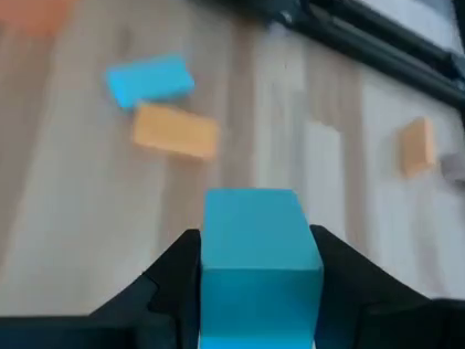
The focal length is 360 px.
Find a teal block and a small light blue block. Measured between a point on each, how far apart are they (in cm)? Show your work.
Teal block: pixel (261, 260), depth ≈ 8.4 cm
Small light blue block: pixel (155, 78), depth ≈ 27.8 cm
Offset across the image ≈ 11.2 cm
Depth offset = 27.8 - 8.4 = 19.4 cm
Straight-line distance = sqrt(offset across the image^2 + depth offset^2) = sqrt(11.2^2 + 19.4^2) = 22.4 cm
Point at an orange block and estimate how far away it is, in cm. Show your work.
Position in the image: (170, 130)
Edge pixels: (133, 121), (216, 140)
Span in pixels = sqrt((216 - 133)^2 + (140 - 121)^2) = 85 px
Physical span ≈ 6.8 cm
Depth = focal length * physical span / span in pixels = 360 * 6.8 / 85 = 28.8 cm
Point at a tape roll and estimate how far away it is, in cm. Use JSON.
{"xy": [464, 167], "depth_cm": 41.2}
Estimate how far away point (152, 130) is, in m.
0.261
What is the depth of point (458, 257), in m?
0.393
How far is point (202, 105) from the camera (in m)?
0.308
